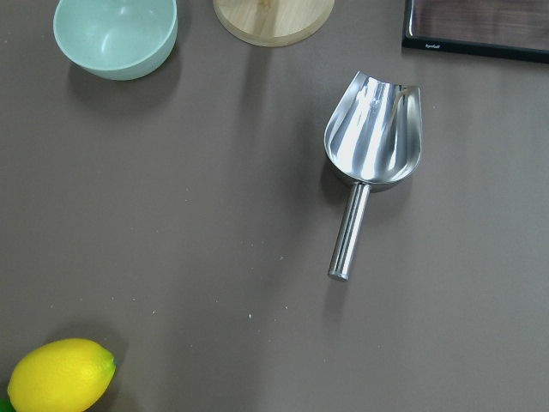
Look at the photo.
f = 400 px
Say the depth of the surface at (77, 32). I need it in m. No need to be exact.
0.45 metres

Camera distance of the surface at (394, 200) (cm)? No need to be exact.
42 centimetres

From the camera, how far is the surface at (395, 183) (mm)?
382 millimetres

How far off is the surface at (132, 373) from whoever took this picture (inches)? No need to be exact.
15 inches

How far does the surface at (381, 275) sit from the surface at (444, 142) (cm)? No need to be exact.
16 centimetres

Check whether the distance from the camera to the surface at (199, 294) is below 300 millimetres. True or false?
false

